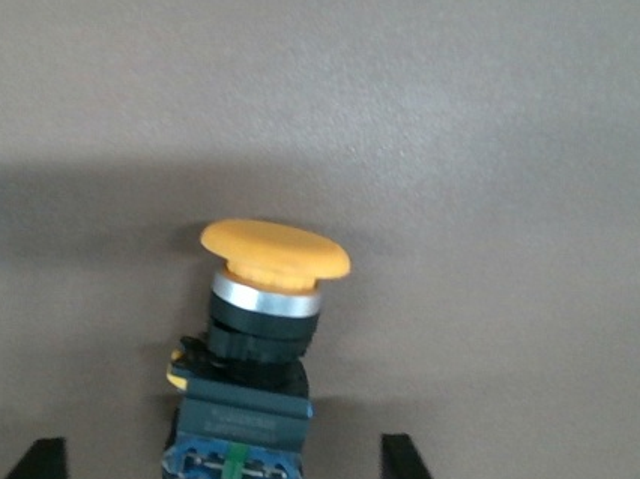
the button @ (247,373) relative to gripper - 0.007 metres right, 0.028 metres up, 0.013 metres back.
